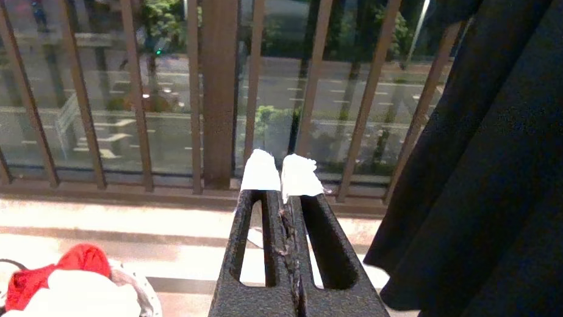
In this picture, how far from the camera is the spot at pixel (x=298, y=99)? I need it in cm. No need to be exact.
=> 91 cm
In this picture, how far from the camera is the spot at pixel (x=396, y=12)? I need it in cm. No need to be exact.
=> 80 cm
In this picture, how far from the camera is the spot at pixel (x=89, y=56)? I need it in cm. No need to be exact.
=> 82 cm
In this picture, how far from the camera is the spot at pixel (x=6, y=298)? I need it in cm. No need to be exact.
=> 75 cm
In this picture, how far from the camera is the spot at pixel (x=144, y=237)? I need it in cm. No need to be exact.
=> 100 cm
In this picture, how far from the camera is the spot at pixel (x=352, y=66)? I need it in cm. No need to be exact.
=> 87 cm
